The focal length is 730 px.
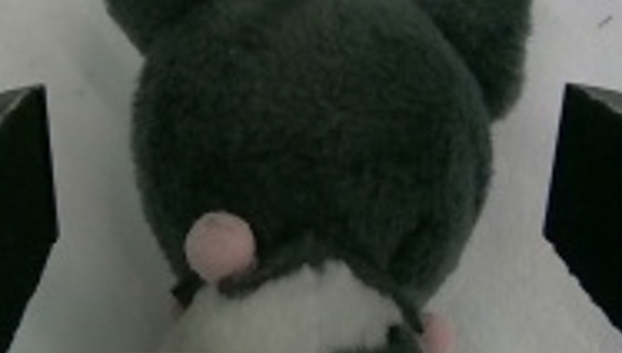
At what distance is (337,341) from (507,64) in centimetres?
6.9

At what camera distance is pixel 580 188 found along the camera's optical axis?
0.339 feet

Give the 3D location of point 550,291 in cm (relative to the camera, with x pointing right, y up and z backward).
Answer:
(4.7, -2.2, -15.3)

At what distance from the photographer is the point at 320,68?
0.355 ft

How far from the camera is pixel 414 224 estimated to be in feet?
0.364

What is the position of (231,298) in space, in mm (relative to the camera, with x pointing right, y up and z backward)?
(-11, -16, -100)

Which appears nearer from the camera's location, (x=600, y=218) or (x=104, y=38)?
(x=600, y=218)

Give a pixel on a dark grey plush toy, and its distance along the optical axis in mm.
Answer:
(304, 118), 105 mm

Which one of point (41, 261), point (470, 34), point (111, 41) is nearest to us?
point (41, 261)

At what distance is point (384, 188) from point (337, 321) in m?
0.021

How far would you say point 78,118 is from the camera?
15.8 centimetres

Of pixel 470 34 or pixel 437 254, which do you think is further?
pixel 470 34

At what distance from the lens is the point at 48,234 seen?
10.2 cm

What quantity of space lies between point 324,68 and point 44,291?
8.0cm

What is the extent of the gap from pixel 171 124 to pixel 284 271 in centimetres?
2.8

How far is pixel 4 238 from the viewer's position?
8.4cm

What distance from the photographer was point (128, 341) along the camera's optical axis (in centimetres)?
14.6

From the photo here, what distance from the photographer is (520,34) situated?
0.143 m
